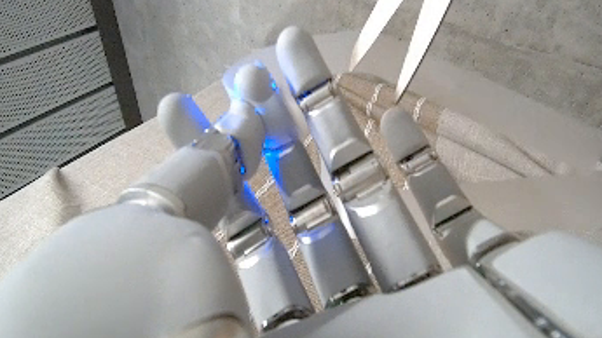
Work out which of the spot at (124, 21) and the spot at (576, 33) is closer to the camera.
The spot at (576, 33) is closer.
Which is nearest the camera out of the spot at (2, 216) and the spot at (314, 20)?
Closer: the spot at (2, 216)
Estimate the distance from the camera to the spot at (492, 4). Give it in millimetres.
I'd estimate 760 mm.
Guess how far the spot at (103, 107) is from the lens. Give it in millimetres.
About 1492 mm.
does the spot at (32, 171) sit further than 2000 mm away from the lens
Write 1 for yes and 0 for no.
0
